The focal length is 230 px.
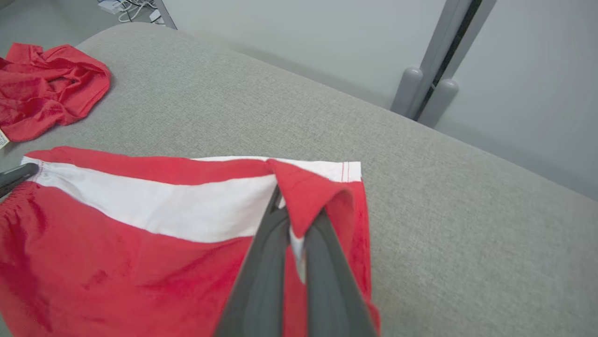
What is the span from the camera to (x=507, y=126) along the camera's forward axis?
433 mm

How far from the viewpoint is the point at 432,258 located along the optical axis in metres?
0.177

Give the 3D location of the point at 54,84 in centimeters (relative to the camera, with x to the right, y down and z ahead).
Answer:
(-36.5, -12.3, 32.4)

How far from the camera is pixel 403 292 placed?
16.6 cm

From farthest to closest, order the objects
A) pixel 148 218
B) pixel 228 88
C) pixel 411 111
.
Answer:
1. pixel 411 111
2. pixel 228 88
3. pixel 148 218

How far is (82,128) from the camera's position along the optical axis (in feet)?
0.941

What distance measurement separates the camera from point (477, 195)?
0.670 ft

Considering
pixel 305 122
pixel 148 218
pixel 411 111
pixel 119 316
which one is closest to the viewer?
pixel 119 316

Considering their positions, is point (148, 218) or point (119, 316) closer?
point (119, 316)

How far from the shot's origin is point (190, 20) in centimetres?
82.9

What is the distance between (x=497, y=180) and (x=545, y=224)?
5.1 centimetres

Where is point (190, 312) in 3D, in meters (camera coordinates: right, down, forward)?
(-0.079, 0.108, 0.165)

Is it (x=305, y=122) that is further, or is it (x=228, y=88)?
(x=228, y=88)

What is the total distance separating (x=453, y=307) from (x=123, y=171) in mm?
314

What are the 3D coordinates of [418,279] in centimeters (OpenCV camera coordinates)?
(9.1, 8.5, 16.9)

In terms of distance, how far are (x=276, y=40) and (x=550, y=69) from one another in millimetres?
576

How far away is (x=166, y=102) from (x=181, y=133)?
68mm

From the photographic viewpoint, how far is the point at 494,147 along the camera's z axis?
0.476 meters

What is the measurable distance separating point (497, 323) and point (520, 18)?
0.406m

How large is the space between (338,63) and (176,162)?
0.470 metres

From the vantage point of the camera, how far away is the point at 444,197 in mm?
204

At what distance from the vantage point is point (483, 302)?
15.9 centimetres

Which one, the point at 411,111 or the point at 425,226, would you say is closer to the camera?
the point at 425,226
